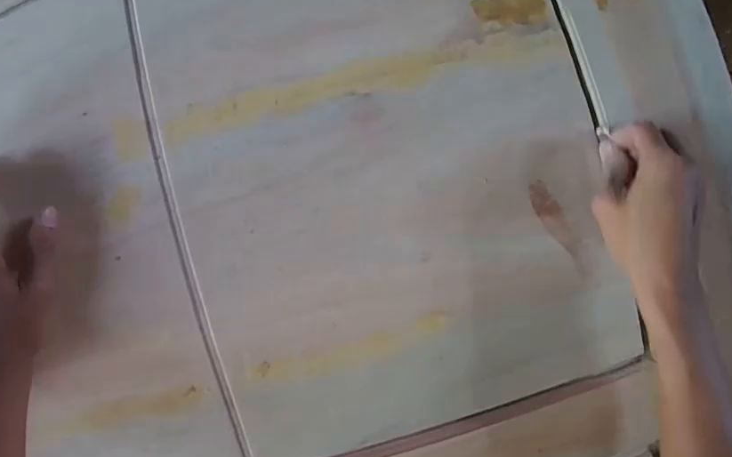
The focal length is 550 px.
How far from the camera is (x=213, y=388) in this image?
1.292 feet

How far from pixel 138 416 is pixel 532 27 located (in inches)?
17.70

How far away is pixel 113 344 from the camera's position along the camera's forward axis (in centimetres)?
38.7

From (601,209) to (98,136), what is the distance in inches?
15.31

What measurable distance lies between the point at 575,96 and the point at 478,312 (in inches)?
7.78

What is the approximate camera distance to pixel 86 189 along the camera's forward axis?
0.389m

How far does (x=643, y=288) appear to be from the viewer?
35.0 cm

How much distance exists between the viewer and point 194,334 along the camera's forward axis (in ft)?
1.297

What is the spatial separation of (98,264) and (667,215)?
0.422m

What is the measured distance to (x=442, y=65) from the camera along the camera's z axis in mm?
417

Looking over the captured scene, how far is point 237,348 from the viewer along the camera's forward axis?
39.8 cm

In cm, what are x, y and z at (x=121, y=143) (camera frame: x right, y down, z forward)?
(-19.0, -7.1, 39.5)

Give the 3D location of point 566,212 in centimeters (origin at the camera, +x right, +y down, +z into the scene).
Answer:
(16.0, -1.6, 41.9)

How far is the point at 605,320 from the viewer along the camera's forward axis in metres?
0.415

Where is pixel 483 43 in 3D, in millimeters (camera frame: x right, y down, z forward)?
(95, -153, 423)

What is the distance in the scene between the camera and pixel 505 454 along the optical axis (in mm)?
398
